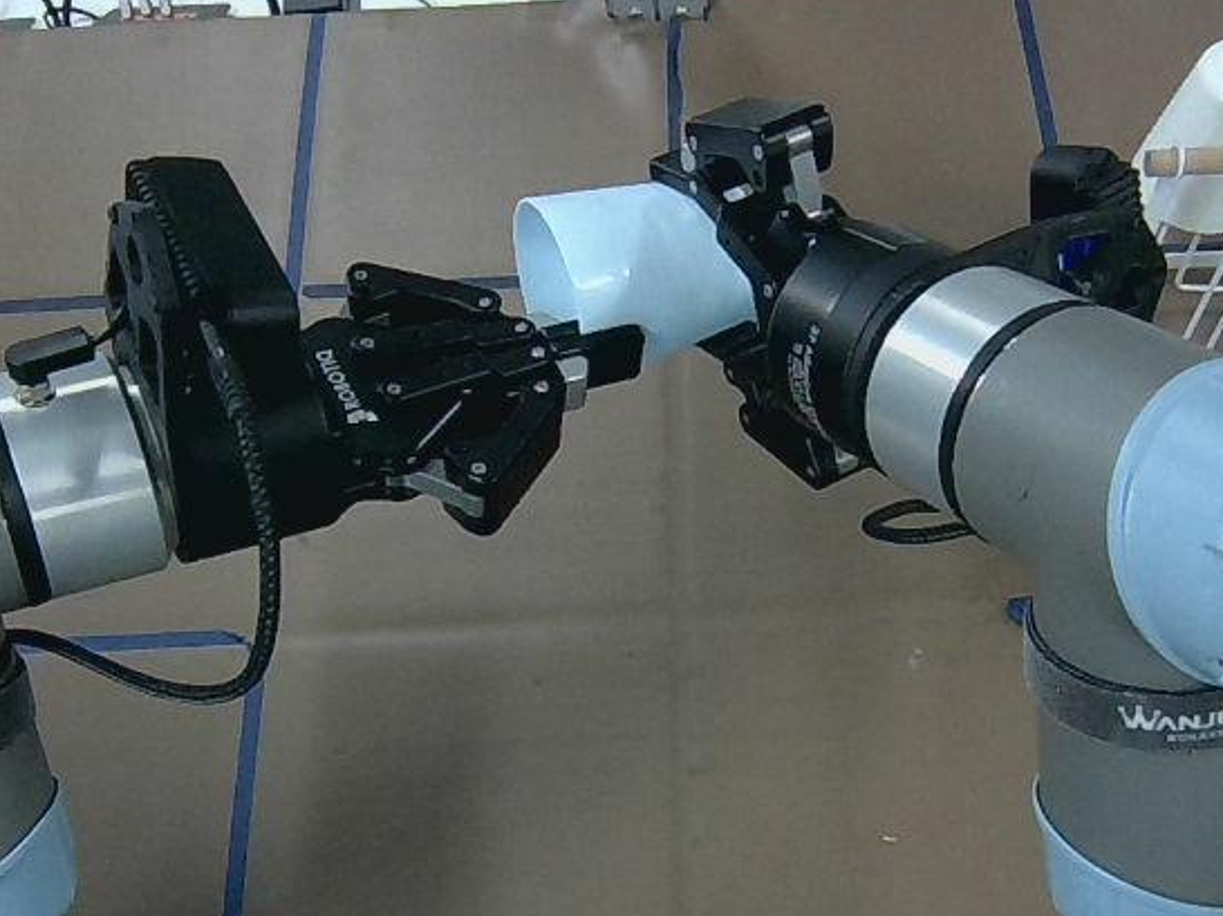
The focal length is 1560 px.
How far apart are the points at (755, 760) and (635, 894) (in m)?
0.097
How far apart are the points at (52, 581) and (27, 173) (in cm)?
66.1
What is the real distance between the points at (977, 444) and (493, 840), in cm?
46.5
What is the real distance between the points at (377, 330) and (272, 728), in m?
0.373
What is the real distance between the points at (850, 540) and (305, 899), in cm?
36.2
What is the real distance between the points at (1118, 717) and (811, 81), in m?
0.725
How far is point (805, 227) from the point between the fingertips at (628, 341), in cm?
9.3
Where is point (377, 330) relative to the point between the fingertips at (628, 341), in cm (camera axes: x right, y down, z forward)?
-8.8, 0.4, -4.0
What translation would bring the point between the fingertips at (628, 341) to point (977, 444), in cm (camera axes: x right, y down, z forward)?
10.0, 5.9, -15.7
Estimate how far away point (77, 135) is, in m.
1.061
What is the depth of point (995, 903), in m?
0.808
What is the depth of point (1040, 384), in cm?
42.2
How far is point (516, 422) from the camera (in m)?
0.540
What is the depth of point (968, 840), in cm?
82.6
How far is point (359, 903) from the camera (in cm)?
82.9
